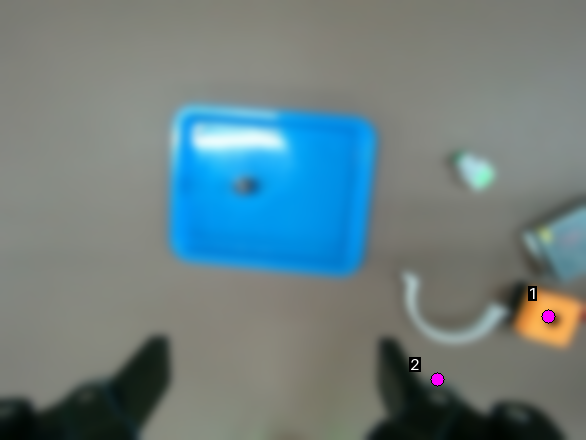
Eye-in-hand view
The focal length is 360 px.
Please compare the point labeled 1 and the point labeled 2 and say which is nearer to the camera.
The point labeled 1.
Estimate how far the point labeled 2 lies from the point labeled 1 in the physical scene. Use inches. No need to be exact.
9 inches.
